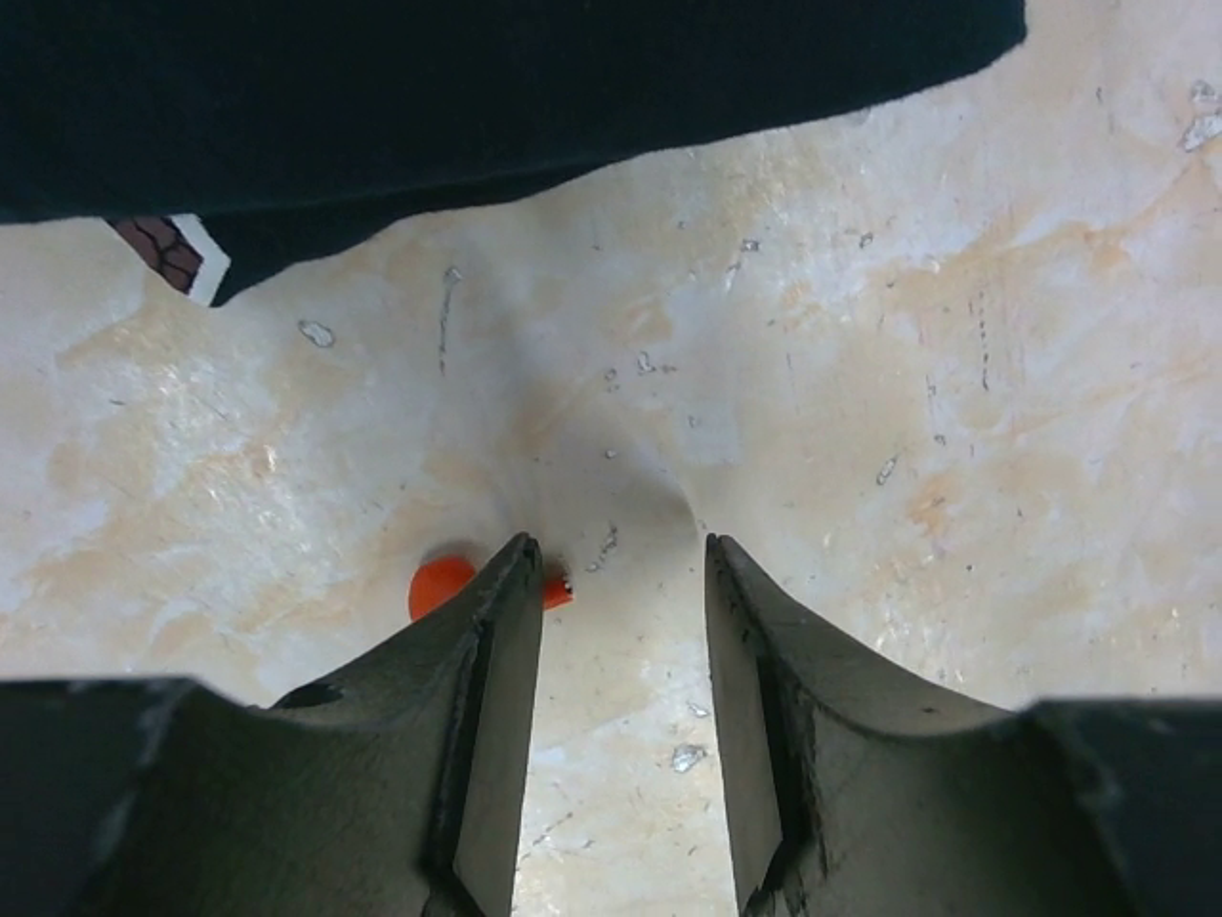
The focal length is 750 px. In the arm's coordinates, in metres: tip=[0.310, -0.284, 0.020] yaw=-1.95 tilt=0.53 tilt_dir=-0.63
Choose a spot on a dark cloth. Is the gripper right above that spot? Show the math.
Dark cloth: pixel (298, 123)
Where the gripper would land: (621, 541)
Gap right in the picture ~ -0.041 m
Gap up in the picture ~ 0.077 m
Picture right, in the arm's axes = (cos(yaw), sin(yaw)) = (cos(-1.95), sin(-1.95)) = (-0.370, -0.929)
Picture up, in the arm's axes = (-sin(yaw), cos(yaw)) = (0.929, -0.370)
Move = gap right * picture right + gap up * picture up = -0.041 * (-0.370, -0.929) + 0.077 * (0.929, -0.370) = (0.087, 0.010) m
New position = tip + move = (0.310, -0.284) + (0.087, 0.010) = (0.397, -0.274) m
Length of the move = sqrt(0.087**2 + 0.010**2) = 0.088 m
Lined up (within 0.02 m)? 0.088 >= 0.02, so no
